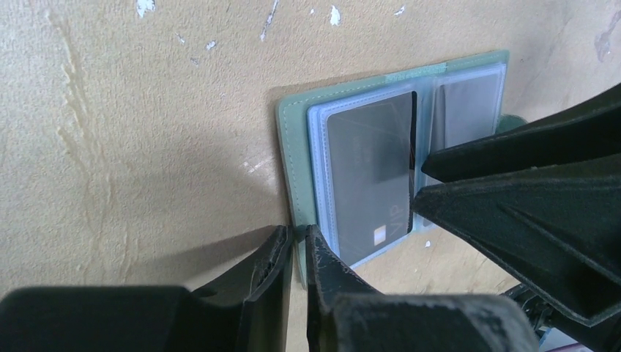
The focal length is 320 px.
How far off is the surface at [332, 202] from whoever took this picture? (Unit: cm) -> around 15.4 cm
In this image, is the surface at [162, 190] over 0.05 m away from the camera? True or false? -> true
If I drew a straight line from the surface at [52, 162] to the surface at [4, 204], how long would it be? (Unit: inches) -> around 0.7 in
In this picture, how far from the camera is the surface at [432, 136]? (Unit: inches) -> around 7.0 in
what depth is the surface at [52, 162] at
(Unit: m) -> around 0.098 m
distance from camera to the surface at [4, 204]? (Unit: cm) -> around 9.5 cm
